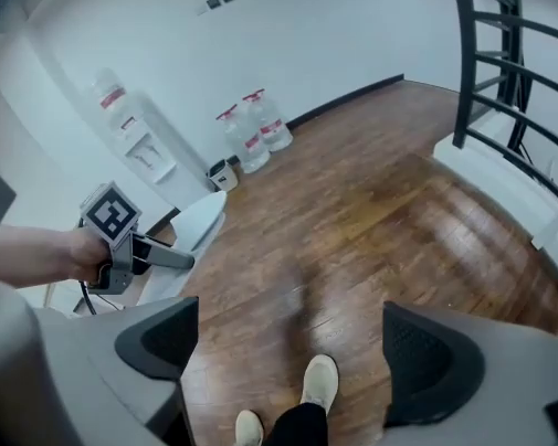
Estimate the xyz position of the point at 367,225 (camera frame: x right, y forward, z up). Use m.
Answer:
(0.407, 0.708, -0.013)

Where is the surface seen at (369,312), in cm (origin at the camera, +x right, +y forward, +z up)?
(32.2, 50.8, -32.7)

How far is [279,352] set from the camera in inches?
22.06

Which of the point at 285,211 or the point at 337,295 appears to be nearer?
the point at 337,295

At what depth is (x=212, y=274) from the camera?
3.169 feet

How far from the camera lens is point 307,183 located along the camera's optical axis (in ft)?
3.471

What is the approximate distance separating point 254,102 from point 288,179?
77.3 centimetres

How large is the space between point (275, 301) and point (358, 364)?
1.349ft

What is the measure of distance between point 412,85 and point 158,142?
9.213 ft

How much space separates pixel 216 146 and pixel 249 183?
604 millimetres

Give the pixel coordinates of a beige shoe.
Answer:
(318, 382)

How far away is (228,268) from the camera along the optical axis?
0.936 m

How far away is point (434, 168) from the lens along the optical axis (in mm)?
689

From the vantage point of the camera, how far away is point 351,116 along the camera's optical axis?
54.09 inches

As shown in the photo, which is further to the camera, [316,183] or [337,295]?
[316,183]

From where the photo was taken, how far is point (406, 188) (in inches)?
28.13

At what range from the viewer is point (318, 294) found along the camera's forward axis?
0.635m

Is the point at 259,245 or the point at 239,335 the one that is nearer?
the point at 239,335
